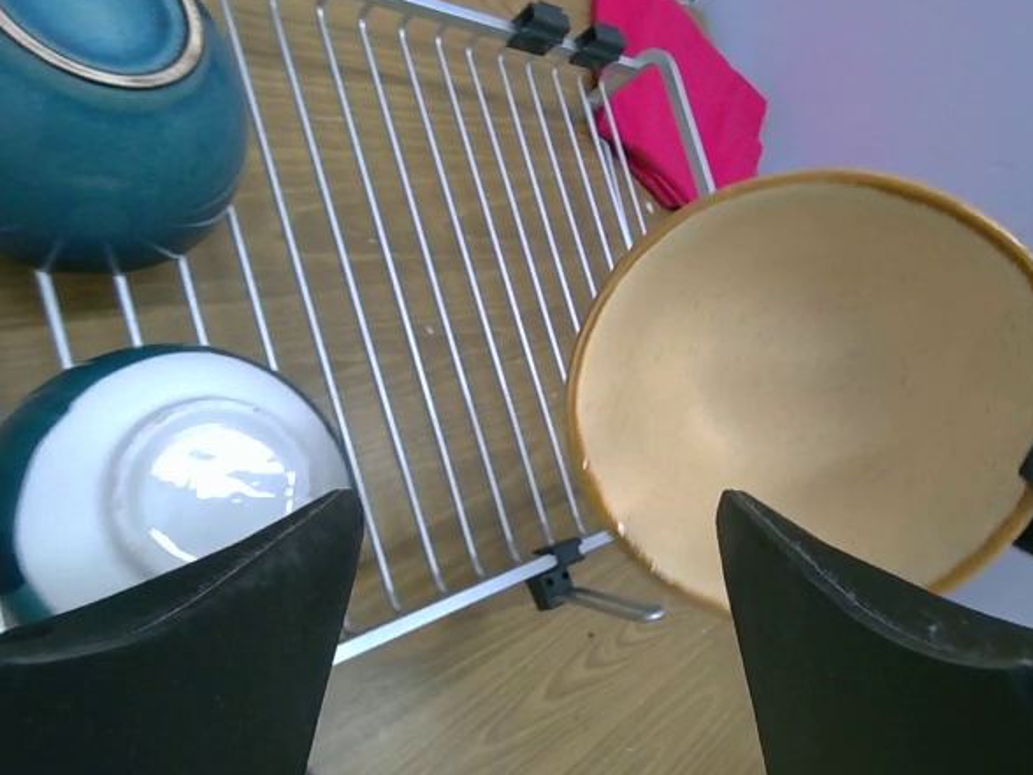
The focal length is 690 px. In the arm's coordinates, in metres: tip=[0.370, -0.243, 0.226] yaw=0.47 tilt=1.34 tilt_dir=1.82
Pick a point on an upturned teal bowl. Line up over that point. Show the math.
Upturned teal bowl: at (106, 115)
Going straight down, the gripper lands at: (228, 597)
Error right in the image: about -0.091 m
Error up in the image: about 0.121 m
Image right, in the arm's axes = (cos(yaw), sin(yaw)) = (cos(0.47), sin(0.47)) = (0.892, 0.453)
Image up, in the arm's axes = (-sin(yaw), cos(yaw)) = (-0.453, 0.892)
Move = error right * image right + error up * image up = -0.091 * (0.892, 0.453) + 0.121 * (-0.453, 0.892) = (-0.136, 0.067) m
Target = tip + move = (0.370, -0.243) + (-0.136, 0.067) = (0.234, -0.176) m
Distance to move = sqrt((-0.136)^2 + 0.067^2) = 0.152 m
Lined up before moving (within 0.02 m)? 0.152 >= 0.02, so no
